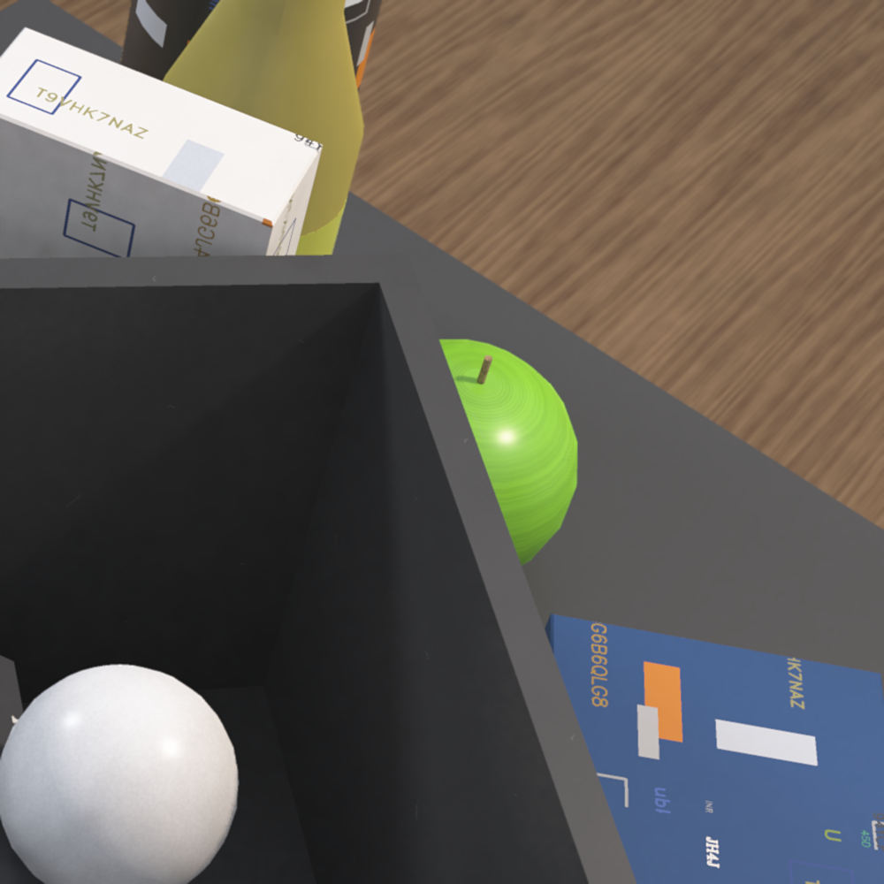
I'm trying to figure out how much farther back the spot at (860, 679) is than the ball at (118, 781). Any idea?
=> About 6.2 inches further away.
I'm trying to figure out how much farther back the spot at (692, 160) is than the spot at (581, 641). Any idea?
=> About 73.1 inches further away.
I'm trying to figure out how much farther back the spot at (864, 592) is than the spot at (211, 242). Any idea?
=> About 8.0 inches further away.
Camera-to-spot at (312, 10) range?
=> Approximately 26.5 inches.
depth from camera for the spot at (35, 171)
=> Close to 24.9 inches.
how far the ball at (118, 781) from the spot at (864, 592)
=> Roughly 13.7 inches in a straight line.
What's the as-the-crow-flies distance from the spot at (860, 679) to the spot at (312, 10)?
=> Roughly 9.7 inches.
